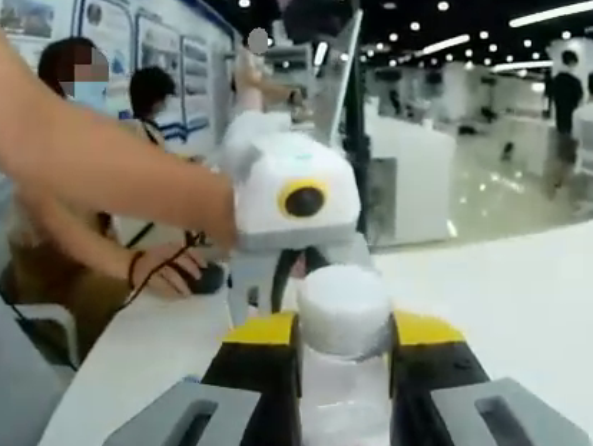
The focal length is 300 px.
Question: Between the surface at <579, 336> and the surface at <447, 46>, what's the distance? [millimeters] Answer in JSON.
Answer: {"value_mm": 5024}

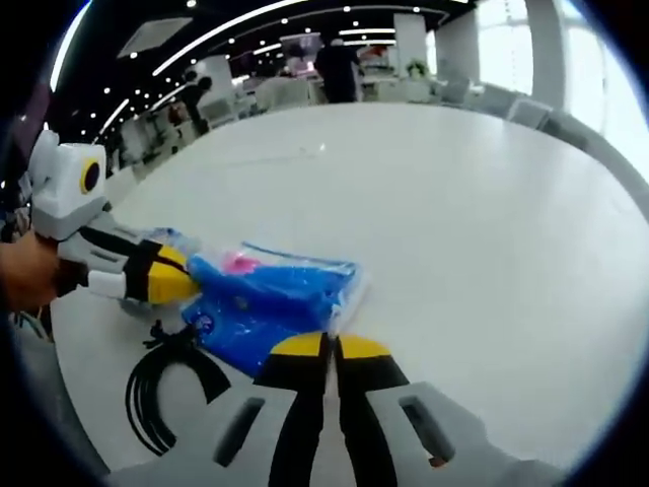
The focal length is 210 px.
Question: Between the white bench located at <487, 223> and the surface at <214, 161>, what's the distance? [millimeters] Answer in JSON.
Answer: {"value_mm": 564}

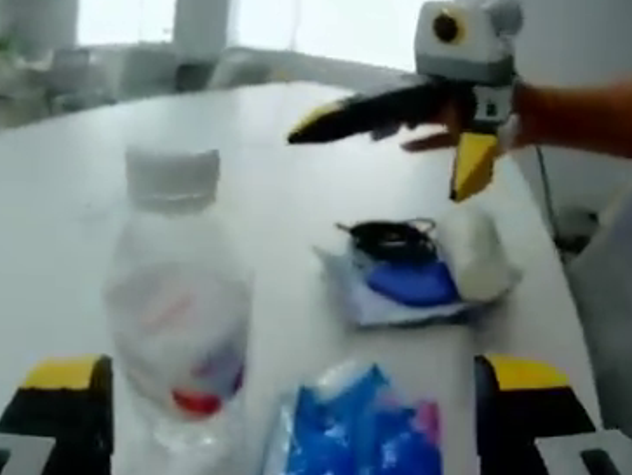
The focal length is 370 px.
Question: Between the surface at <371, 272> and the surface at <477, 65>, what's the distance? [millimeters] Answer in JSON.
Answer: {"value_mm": 220}

